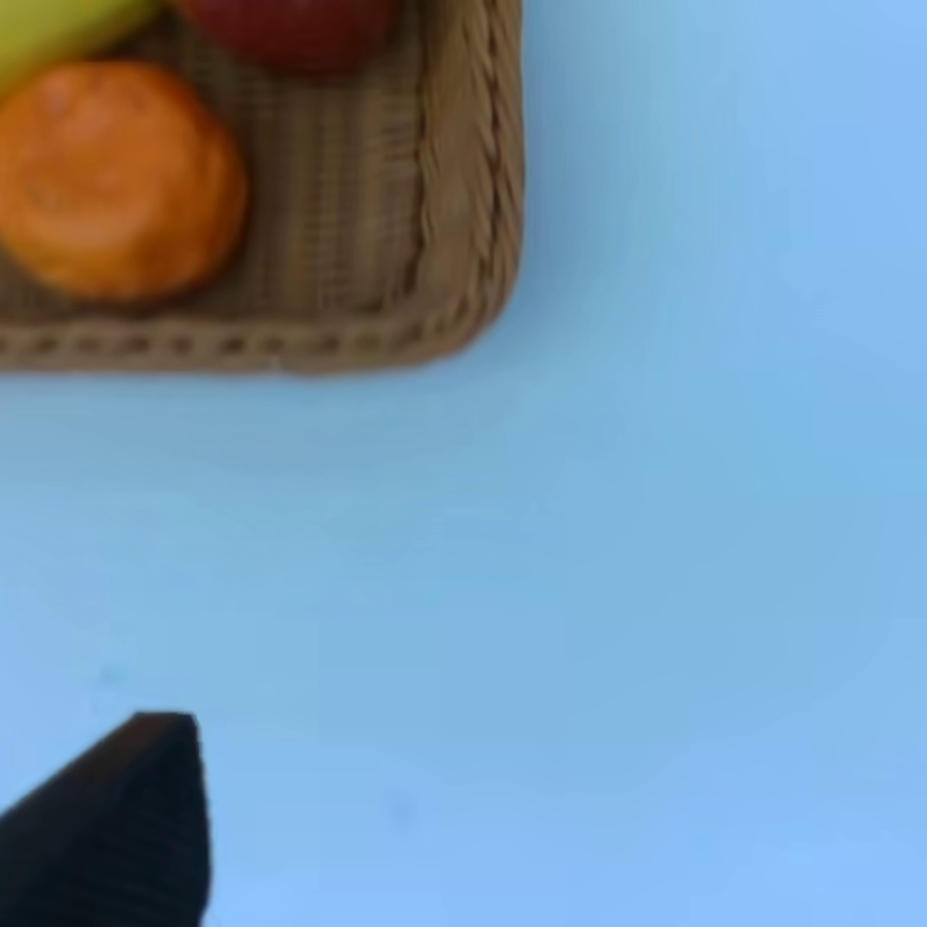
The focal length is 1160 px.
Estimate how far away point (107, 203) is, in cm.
34.9
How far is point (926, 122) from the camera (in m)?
0.428
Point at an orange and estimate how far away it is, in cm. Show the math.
Pixel: (112, 178)
Edges: (112, 62), (112, 302)
Size in the image = 302 − 62 = 240 px
Actual size ≈ 7.3 cm
Distance = focal length × actual size / size in the image = 1160 × 7.3 / 240 = 35.3 cm
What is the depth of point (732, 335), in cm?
41.4
